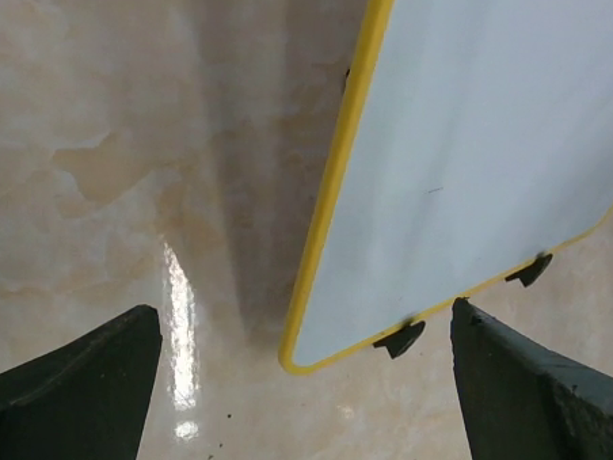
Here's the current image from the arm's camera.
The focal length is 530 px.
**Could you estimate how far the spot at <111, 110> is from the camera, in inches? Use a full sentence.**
The range from the camera to the spot at <111, 110> is 9 inches.

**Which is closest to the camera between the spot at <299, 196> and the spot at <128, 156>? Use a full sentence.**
The nearer to the camera, of the spot at <299, 196> and the spot at <128, 156>, is the spot at <128, 156>.

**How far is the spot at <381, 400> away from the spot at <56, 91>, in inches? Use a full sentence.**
Taking depth into account, the spot at <381, 400> and the spot at <56, 91> are 11 inches apart.

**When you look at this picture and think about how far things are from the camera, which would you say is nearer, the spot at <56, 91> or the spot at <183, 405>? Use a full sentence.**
Looking at the spot at <56, 91> and the spot at <183, 405>, the camera sits closer to the spot at <56, 91>.

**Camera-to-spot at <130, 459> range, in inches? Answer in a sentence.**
The distance between the camera and the spot at <130, 459> comes out to 5 inches.

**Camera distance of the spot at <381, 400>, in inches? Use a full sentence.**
From the viewpoint of this photo, the spot at <381, 400> is 14 inches away.

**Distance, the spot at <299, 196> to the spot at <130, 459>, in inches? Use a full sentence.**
The distance from the spot at <299, 196> to the spot at <130, 459> is 8 inches.

